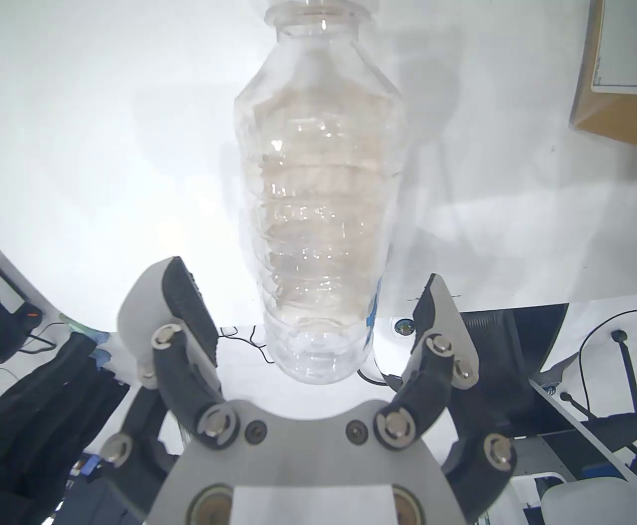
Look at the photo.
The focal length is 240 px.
Say the depth of the spot at pixel (x=112, y=389).
Answer: 1.576m.
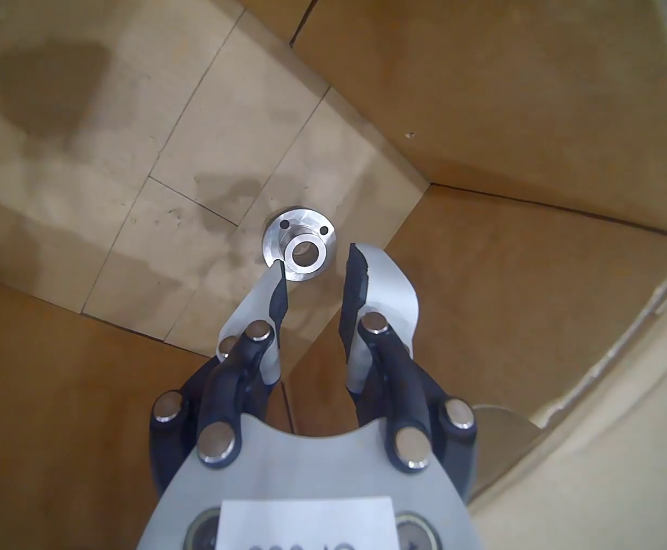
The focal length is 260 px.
Say the depth of the small metal flange at (x=299, y=250).
Answer: 0.188m.
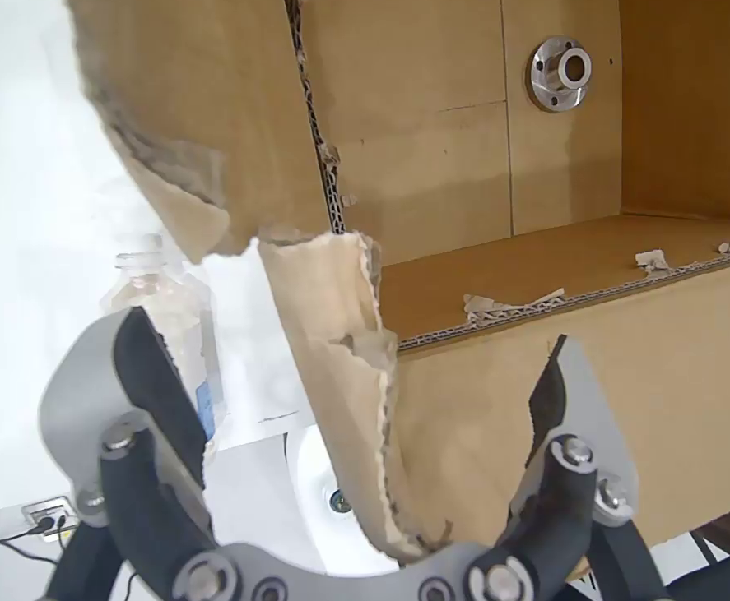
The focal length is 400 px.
Say the depth of the round metal flange at (x=559, y=76).
Answer: 0.311m.
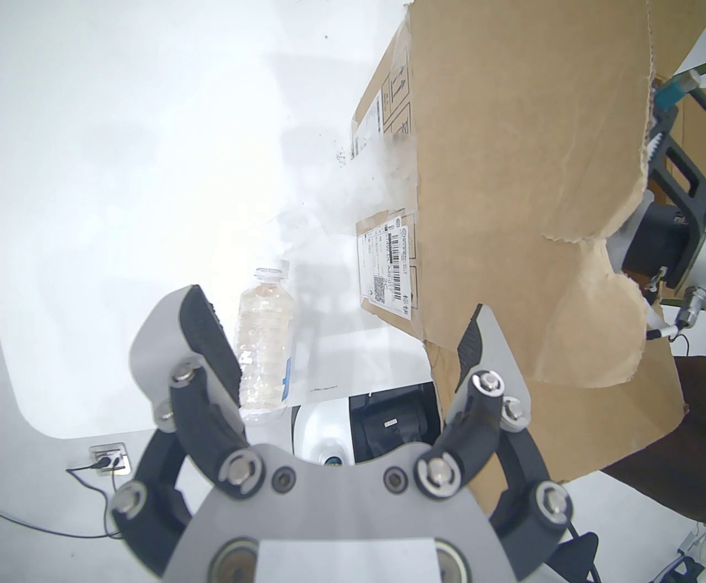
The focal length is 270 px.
Say the depth of the table at (x=138, y=164).
Answer: 0.269m.
